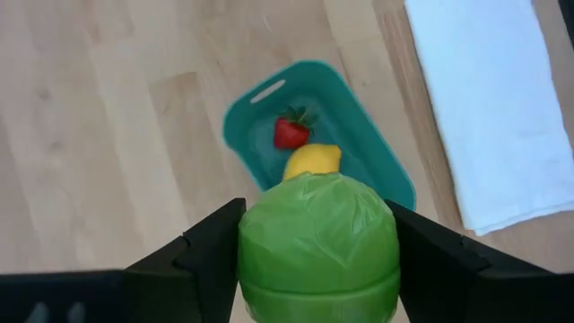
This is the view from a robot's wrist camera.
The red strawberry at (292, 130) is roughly 32 mm across.
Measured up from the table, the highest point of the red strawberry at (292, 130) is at 33 mm.
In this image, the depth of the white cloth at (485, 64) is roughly 278 mm.
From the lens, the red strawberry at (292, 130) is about 249 mm away.
